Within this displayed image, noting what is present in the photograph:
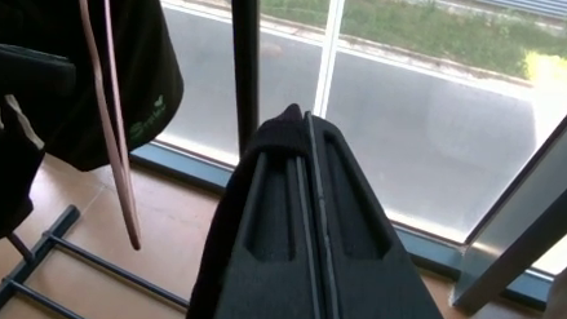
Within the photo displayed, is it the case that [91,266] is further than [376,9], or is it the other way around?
[91,266]

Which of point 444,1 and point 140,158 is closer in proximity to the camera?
point 444,1

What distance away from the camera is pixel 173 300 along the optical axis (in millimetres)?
1177

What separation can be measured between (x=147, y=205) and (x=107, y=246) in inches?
6.66

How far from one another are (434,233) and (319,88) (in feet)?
2.082

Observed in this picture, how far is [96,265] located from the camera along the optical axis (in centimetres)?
123.3

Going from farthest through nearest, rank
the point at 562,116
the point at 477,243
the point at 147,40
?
the point at 477,243
the point at 562,116
the point at 147,40

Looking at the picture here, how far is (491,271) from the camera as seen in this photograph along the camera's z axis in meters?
1.131

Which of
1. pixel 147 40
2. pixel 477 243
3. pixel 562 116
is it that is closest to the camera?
pixel 147 40

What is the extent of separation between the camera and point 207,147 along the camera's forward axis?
145.2 cm

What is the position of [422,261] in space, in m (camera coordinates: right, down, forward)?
(0.433, 0.317, 1.318)

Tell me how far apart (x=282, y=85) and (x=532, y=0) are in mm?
611

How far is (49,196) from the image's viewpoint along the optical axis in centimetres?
135.0

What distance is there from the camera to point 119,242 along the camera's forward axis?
4.171 feet

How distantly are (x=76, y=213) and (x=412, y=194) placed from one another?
1065 millimetres

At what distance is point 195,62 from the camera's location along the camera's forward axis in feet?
3.917

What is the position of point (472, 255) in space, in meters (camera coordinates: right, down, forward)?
(0.557, 0.283, 1.256)

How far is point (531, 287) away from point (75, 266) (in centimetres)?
134.3

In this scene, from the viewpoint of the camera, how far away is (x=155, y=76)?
2.312 feet

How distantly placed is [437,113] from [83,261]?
1082mm

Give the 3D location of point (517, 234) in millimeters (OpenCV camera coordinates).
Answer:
(560, 180, 1017)

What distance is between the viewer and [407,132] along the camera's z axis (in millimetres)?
1131

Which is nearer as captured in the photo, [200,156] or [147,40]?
[147,40]
